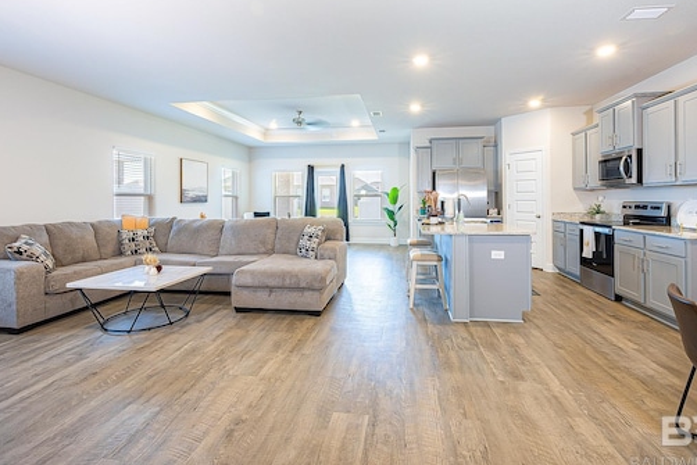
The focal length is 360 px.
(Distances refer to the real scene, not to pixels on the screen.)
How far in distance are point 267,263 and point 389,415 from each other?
97.5 inches

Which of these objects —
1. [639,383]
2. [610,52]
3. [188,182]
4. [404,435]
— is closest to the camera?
[404,435]

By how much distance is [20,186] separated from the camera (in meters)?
4.11

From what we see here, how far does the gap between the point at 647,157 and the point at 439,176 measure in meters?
3.29

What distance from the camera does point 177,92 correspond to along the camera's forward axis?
15.6 feet

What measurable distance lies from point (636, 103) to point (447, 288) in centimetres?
300

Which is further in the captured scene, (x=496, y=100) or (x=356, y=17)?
(x=496, y=100)

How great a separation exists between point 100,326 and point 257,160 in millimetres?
6847

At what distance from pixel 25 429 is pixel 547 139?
6663 millimetres

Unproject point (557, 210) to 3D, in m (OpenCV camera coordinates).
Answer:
(3.34, -0.38, 5.77)

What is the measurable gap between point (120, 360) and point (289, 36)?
2.94m

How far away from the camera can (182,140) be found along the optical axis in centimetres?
687

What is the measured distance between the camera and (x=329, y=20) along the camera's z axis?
9.19 ft

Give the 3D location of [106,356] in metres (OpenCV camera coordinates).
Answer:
(-1.86, 0.94, 2.90)

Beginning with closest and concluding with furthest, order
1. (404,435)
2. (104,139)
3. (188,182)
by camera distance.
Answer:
(404,435)
(104,139)
(188,182)

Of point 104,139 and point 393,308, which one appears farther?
point 104,139

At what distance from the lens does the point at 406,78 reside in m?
4.22

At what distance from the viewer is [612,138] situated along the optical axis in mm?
4422

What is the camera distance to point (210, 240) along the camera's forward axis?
199 inches

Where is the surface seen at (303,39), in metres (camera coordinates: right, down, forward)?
(-0.40, -1.74, 3.16)

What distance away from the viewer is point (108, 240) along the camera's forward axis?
15.7 ft

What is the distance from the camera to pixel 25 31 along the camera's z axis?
2.98 metres
